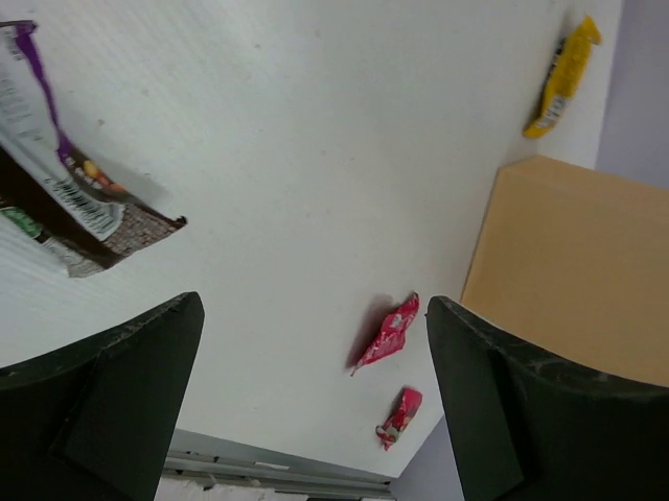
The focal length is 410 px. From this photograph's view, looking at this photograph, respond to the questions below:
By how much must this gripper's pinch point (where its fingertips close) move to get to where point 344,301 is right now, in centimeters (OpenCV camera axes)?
(2.2, 2.8, 24.4)

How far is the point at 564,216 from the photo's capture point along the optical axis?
45.7cm

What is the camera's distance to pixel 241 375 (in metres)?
0.34

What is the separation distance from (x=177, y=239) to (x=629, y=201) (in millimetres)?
458

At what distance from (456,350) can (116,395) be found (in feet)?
0.28

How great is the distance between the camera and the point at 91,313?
22.7 cm

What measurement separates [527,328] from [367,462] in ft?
1.05

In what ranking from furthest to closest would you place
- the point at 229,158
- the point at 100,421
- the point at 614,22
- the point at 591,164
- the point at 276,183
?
the point at 591,164 → the point at 614,22 → the point at 276,183 → the point at 229,158 → the point at 100,421

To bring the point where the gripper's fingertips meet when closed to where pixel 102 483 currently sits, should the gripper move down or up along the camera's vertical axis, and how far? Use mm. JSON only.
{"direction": "down", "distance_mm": 32}

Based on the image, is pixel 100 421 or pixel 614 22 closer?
pixel 100 421

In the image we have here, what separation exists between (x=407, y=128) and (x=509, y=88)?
166 millimetres

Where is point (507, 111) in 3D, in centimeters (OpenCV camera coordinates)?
(19.8, -15.7, 44.6)

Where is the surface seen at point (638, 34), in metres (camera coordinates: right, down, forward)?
(0.425, -0.300, 0.556)

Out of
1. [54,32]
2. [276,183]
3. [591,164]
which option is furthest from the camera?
[591,164]

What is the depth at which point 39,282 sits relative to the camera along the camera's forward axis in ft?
0.66

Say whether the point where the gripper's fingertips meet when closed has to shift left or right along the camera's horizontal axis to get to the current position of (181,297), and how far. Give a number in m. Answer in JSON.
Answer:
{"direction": "left", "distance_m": 0.041}

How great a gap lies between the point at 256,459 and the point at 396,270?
24.2 centimetres

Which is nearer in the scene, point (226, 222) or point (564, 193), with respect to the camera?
point (226, 222)

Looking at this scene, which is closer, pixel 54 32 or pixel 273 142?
pixel 54 32

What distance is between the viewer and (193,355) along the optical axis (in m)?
0.14

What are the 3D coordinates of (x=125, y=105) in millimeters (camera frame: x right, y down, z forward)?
(-95, -71, 193)

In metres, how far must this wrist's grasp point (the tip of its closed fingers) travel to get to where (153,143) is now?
0.13

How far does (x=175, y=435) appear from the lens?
0.32 metres

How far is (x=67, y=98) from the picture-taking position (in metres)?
0.18

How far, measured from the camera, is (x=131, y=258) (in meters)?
0.23

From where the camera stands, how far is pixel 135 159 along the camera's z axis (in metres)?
0.21

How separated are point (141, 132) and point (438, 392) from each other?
2.203 feet
